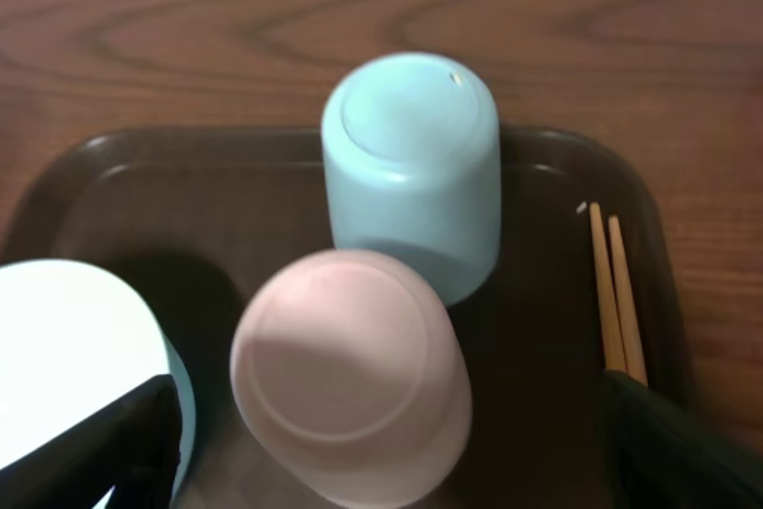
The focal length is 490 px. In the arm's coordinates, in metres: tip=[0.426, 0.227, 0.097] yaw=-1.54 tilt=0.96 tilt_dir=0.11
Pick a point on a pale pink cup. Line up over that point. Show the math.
Pale pink cup: pixel (352, 381)
Going straight down, the gripper lands at: (399, 430)
Offset right in the image ≈ -0.012 m
Offset up in the image ≈ 0.010 m
Image right, in the arm's axes = (cos(yaw), sin(yaw)) = (cos(-1.54), sin(-1.54)) = (0.031, -1.000)
Image up, in the arm's axes = (-sin(yaw), cos(yaw)) = (1.000, 0.031)
Move = offset right × image right + offset up × image up = -0.012 × (0.031, -1.000) + 0.010 × (1.000, 0.031) = (0.010, 0.012) m
Target = tip + move = (0.426, 0.227) + (0.010, 0.012) = (0.436, 0.239) m
Length of the move = √(0.010² + 0.012²) = 0.016 m
Lined up to begin with (within 0.02 m)? 0.016 < 0.02, so yes
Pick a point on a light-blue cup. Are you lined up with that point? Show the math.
Light-blue cup: pixel (412, 122)
Going straight down, the gripper lands at: (399, 430)
Offset right in the image ≈ 0.004 m
Offset up in the image ≈ 0.090 m
Image right, in the arm's axes = (cos(yaw), sin(yaw)) = (cos(-1.54), sin(-1.54)) = (0.031, -1.000)
Image up, in the arm's axes = (-sin(yaw), cos(yaw)) = (1.000, 0.031)
Move = offset right × image right + offset up × image up = 0.004 × (0.031, -1.000) + 0.090 × (1.000, 0.031) = (0.090, -0.001) m
Target = tip + move = (0.426, 0.227) + (0.090, -0.001) = (0.516, 0.226) m
Length of the move = √(0.090² + (-0.001)²) = 0.090 m
Lined up (within 0.02 m)? 0.090 ≥ 0.02, so no
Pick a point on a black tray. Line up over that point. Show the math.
Black tray: pixel (184, 207)
Going straight down, the gripper lands at: (399, 430)
Offset right in the image ≈ -0.116 m
Offset up in the image ≈ 0.118 m
Image right, in the arm's axes = (cos(yaw), sin(yaw)) = (cos(-1.54), sin(-1.54)) = (0.031, -1.000)
Image up, in the arm's axes = (-sin(yaw), cos(yaw)) = (1.000, 0.031)
Move = offset right × image right + offset up × image up = -0.116 × (0.031, -1.000) + 0.118 × (1.000, 0.031) = (0.114, 0.120) m
Target = tip + move = (0.426, 0.227) + (0.114, 0.120) = (0.540, 0.347) m
Length of the move = √(0.114² + 0.120²) = 0.166 m
Lined up to begin with (within 0.02 m)? 0.166 ≥ 0.02, so no
